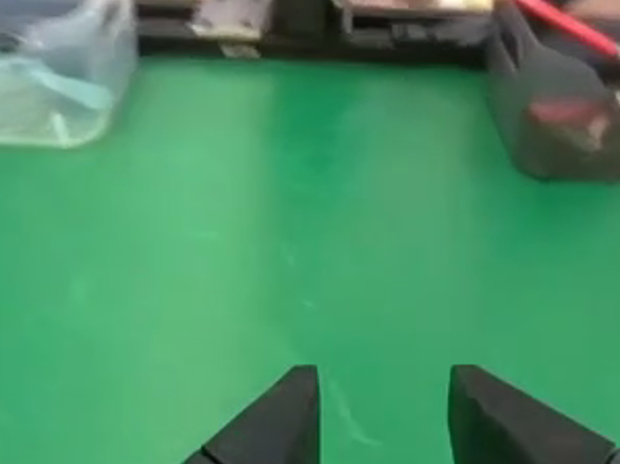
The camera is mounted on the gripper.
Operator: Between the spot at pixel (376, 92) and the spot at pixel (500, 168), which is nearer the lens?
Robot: Closer: the spot at pixel (500, 168)
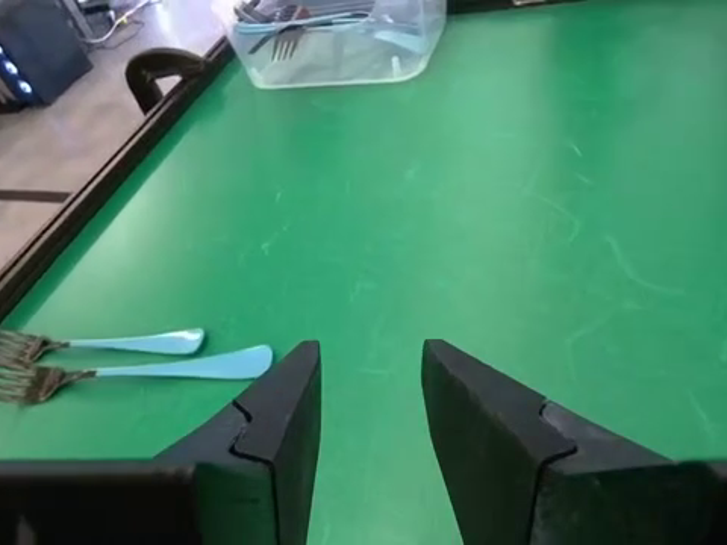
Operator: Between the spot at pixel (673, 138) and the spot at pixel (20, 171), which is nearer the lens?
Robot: Closer: the spot at pixel (673, 138)
